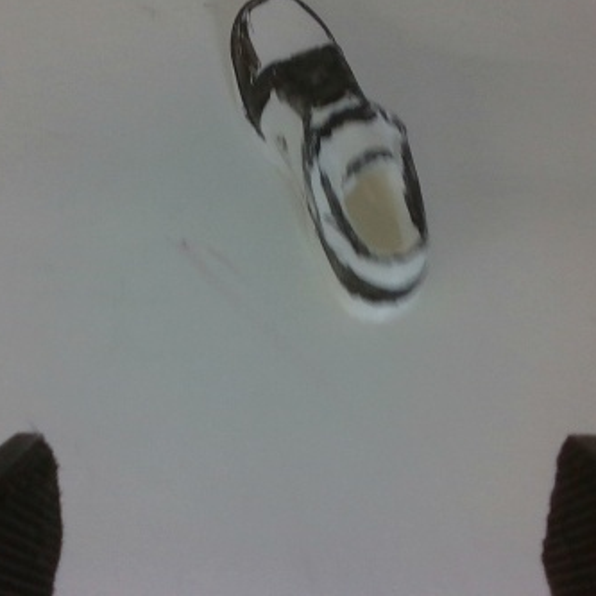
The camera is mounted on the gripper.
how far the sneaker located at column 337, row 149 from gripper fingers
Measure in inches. 9.2
